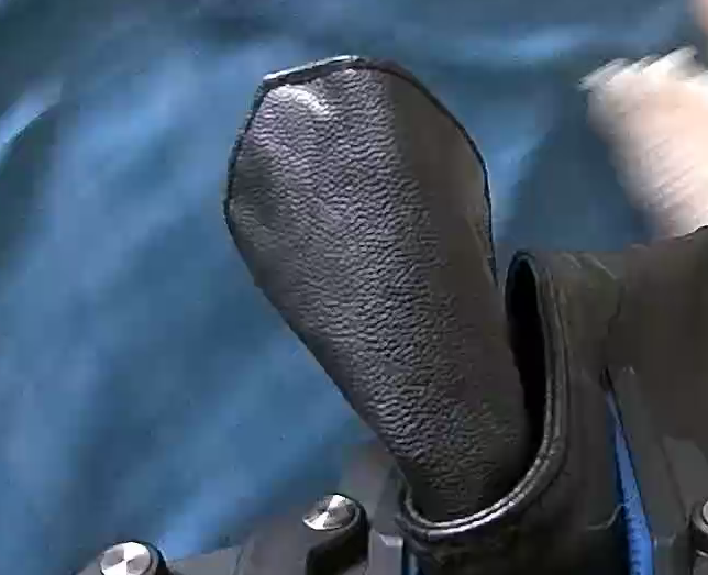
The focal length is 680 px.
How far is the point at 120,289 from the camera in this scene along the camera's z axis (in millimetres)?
299

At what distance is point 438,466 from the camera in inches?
3.13

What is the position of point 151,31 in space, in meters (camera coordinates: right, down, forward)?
(-0.112, -0.128, 0.325)

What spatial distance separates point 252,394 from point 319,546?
24.4 cm

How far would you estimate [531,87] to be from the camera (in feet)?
1.358

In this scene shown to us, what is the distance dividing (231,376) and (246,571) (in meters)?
0.246

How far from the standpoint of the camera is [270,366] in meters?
0.322

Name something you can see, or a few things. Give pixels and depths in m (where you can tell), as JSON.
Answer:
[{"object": "black leather garment", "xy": [396, 296]}, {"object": "blue striped bedspread", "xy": [2, 73], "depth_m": 0.287}]

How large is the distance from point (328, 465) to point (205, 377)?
7.2cm

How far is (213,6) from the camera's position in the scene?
1.122 ft

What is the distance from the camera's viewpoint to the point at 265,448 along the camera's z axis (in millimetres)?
313

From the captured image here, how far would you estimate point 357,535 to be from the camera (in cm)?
8.1

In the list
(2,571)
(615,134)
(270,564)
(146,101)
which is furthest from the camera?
(615,134)

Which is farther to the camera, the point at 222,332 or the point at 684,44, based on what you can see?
the point at 684,44

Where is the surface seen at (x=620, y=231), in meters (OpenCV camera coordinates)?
(0.181, -0.037, 0.434)

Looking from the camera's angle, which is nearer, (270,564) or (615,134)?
(270,564)

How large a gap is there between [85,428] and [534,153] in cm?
30.5

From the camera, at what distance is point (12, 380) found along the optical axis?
270 millimetres
